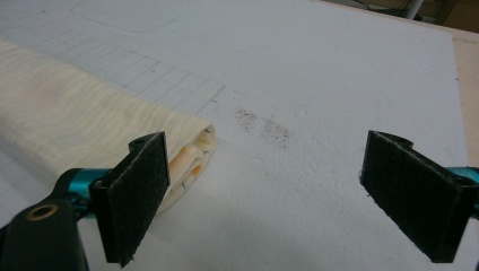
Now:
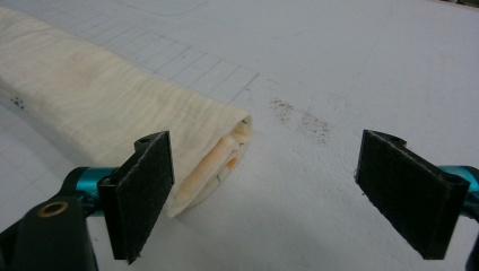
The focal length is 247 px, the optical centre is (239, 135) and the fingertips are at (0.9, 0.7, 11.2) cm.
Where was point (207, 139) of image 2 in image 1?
[169, 149]
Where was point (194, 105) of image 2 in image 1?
[159, 117]
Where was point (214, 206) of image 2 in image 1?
[179, 212]
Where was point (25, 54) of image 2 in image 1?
out of view
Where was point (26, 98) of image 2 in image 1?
out of view
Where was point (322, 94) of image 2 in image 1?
[284, 103]
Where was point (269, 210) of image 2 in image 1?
[232, 213]
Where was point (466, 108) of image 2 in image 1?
[410, 112]
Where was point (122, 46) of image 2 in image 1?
[91, 63]
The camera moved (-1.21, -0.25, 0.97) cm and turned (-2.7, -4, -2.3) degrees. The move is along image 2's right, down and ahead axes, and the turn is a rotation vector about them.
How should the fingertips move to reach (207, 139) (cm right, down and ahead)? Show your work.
Match in image 1: (169, 149)
Lens distortion: small
Corrected for the turn = (169, 149) rotated by (2.7, 4, 2.3) degrees = (187, 135)
Disparity in x = 187 - 207 = -20 px
Pixels from centre = 187 - 239 = -52 px
Depth = (focal length * move right - pixels from centre * move ahead) / disparity = (247 * (-1.21) - (-52) * 0.97) / (-20) = (-298.87 - (-50.44)) / (-20) = -248.43 / (-20) = 12.4 cm
Right of the camera = (x - centre x) * depth / focal length = (207 - 239) * 12.4 / 247 = -1.6 cm
Down from the camera = (y - centre y) * depth / focal length = (139 - 135) * 12.4 / 247 = 0.2 cm
From the fingertips = (right, down, depth) - fingertips = (-1.6, 0.2, 12.4) - (0.9, 0.7, 11.2) = (-2.5, -0.5, 1.2) cm
Between the fingers? maybe
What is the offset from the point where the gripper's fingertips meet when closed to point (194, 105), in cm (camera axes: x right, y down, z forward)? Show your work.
Match in image 1: (159, 117)
Lens distortion: small
Corrected for the turn = (159, 117) rotated by (2.7, 4, 2.3) degrees = (178, 103)
Disparity in x = 178 - 194 = -16 px
Pixels from centre = 178 - 239 = -61 px
Depth = (focal length * move right - pixels from centre * move ahead) / disparity = (247 * (-1.21) - (-61) * 0.97) / (-16) = (-298.87 - (-59.17)) / (-16) = -239.7 / (-16) = 15.0 cm
Right of the camera = (x - centre x) * depth / focal length = (194 - 239) * 15.0 / 247 = -2.7 cm
Down from the camera = (y - centre y) * depth / focal length = (105 - 135) * 15.0 / 247 = -1.8 cm
From the fingertips = (right, down, depth) - fingertips = (-2.7, -1.8, 15.0) - (0.9, 0.7, 11.2) = (-3.6, -2.5, 3.8) cm
Between the fingers? no
